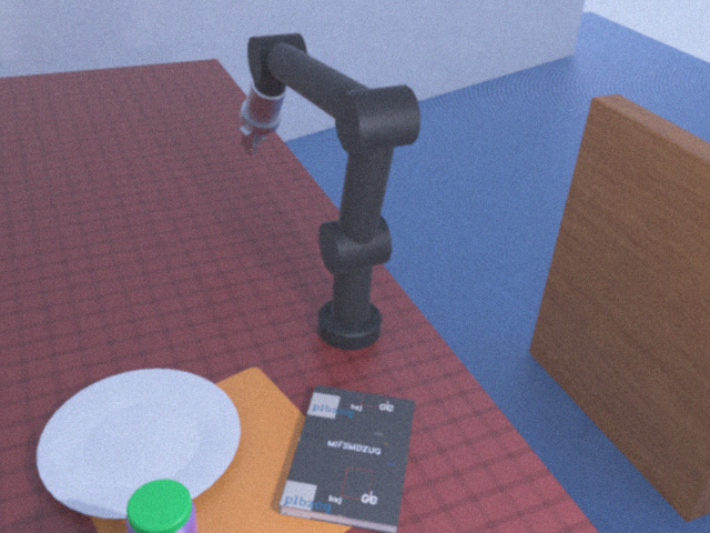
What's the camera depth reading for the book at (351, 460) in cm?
96.1
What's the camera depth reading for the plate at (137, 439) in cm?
98.8
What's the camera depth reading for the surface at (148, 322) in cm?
119.9
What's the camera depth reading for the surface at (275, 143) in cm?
178.4
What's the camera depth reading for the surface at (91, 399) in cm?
103.2
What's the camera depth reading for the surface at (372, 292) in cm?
130.1
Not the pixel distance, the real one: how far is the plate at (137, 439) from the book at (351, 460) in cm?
29.3
